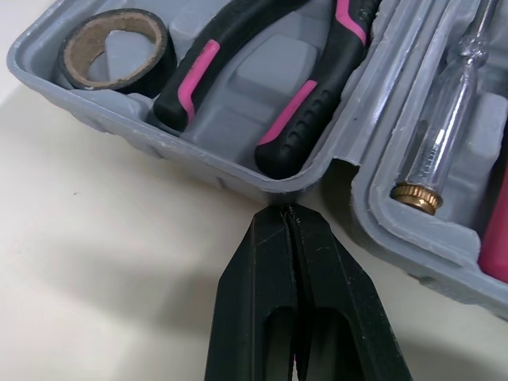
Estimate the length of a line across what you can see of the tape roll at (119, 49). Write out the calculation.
Real size: about 4.3 cm
Opposite edges: (63, 43), (175, 56)
Apparent size = sqrt((175 - 63)^2 + (56 - 43)^2) = 113 px
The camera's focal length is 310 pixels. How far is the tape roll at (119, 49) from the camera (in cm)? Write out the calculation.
Depth = focal length * real size / apparent size = 310 * 4.3 / 113 = 11.8 cm
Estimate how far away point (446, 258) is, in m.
0.07
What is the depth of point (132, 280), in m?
0.09
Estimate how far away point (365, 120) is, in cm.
9.1
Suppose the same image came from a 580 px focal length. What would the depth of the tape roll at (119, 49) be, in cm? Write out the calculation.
Depth = focal length * real size / apparent size = 580 * 4.3 / 113 = 22.1 cm
